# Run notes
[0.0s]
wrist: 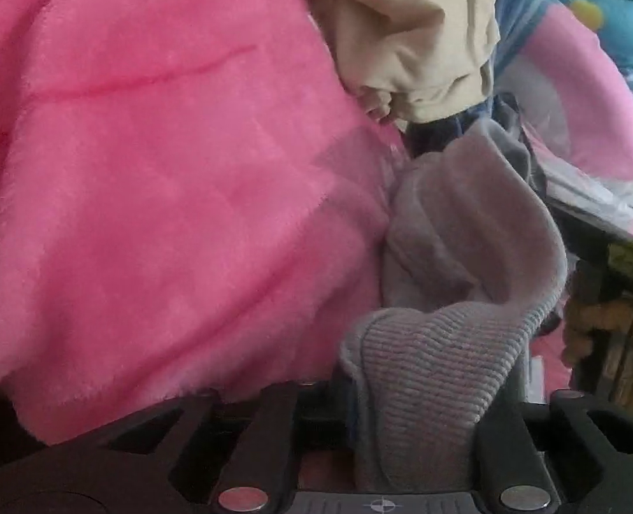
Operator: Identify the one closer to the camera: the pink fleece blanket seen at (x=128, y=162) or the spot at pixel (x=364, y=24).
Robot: The pink fleece blanket seen at (x=128, y=162)
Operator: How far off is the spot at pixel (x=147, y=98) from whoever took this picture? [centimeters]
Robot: Approximately 11.7 cm
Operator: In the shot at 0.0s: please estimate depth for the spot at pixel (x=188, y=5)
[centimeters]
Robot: Approximately 13.3 cm
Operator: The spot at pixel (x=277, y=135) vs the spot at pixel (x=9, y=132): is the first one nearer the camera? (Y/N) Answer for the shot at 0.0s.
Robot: N
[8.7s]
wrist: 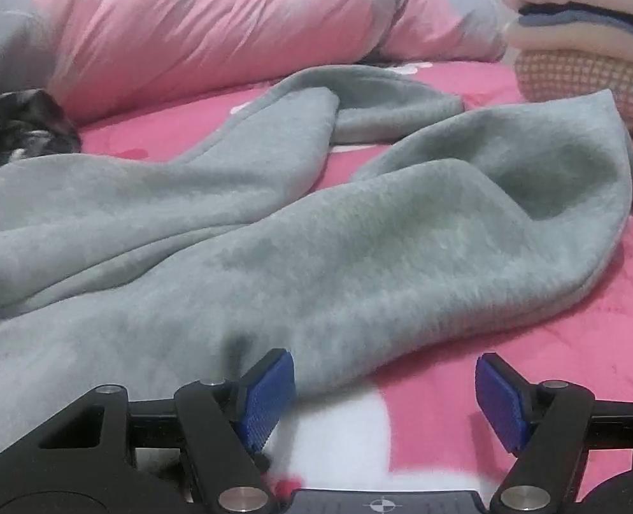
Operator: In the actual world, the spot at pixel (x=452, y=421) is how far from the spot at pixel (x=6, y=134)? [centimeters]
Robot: Approximately 47.4 cm
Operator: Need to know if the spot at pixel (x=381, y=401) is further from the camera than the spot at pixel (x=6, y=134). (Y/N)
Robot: N
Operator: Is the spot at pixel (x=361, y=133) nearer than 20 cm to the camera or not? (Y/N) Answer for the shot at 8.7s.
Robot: N
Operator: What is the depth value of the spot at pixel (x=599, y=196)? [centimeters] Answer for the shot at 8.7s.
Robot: Approximately 23.3 cm
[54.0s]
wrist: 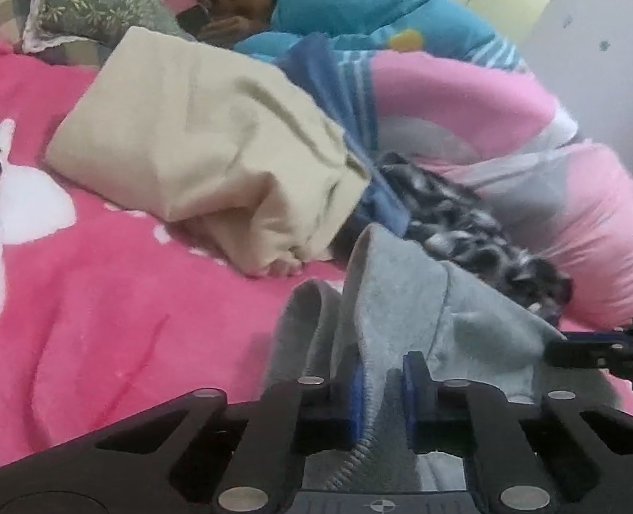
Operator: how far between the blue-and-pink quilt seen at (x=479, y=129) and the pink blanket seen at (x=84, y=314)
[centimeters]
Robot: Approximately 63.5 cm
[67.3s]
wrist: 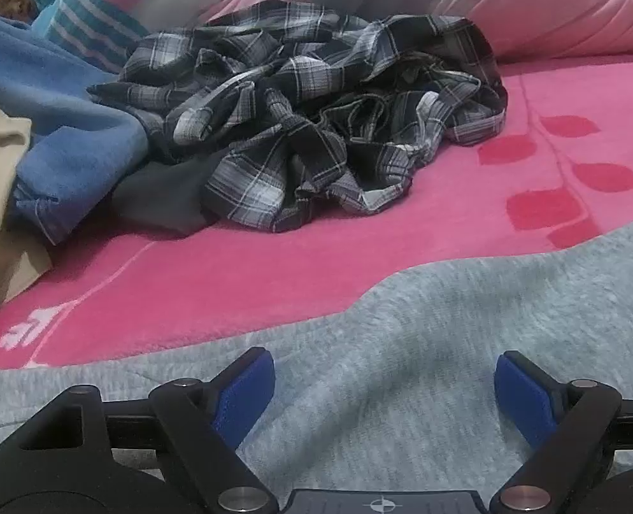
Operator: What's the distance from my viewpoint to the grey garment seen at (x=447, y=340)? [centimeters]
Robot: Approximately 14.1 cm
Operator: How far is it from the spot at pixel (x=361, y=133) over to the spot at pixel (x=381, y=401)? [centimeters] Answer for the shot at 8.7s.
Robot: Approximately 32.9 cm
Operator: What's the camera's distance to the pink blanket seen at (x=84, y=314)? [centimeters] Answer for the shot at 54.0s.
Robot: Approximately 19.5 cm
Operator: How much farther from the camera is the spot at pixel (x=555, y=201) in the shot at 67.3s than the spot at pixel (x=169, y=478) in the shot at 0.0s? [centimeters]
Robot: 18.5 cm
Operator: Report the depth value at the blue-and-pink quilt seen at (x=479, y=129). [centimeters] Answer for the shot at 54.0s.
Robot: Approximately 67.8 cm
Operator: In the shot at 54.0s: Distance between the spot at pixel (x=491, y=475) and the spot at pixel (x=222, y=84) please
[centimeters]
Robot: Approximately 37.1 cm
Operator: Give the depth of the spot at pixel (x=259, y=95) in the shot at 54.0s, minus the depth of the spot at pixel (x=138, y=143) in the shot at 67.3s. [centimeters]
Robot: 8.6 cm
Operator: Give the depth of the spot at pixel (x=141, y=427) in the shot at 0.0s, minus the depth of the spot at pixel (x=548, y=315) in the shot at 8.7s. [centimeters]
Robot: -12.4 cm
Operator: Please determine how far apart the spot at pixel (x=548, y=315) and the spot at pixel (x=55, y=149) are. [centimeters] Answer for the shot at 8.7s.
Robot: Approximately 45.4 cm
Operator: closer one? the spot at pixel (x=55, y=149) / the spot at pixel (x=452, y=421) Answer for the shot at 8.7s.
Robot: The spot at pixel (x=452, y=421)
